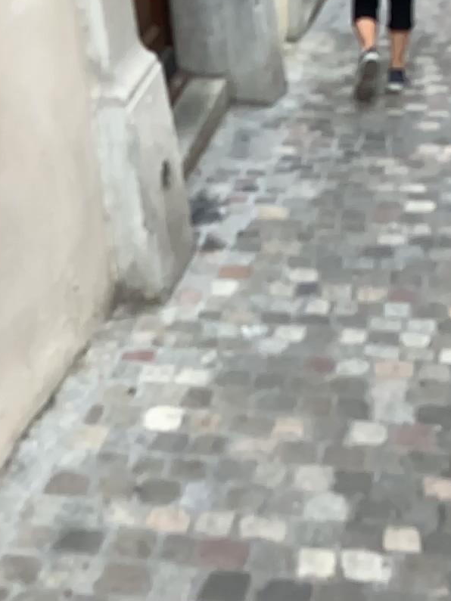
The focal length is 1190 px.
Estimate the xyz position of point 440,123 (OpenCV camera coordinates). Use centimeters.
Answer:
(89, -73, 489)

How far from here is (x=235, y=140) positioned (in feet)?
15.7

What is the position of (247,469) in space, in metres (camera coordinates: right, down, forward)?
(0.05, 0.38, 2.68)

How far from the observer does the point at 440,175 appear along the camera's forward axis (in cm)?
436

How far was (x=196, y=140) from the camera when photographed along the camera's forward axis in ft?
15.8

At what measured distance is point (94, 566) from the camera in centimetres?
238

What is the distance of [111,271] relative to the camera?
346cm

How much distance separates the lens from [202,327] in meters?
3.33

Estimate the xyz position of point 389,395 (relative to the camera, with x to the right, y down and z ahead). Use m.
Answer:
(0.40, 0.23, 2.95)

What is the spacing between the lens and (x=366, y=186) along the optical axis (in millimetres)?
4281

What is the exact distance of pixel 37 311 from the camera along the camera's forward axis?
296 cm

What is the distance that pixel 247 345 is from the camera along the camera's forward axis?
322 cm
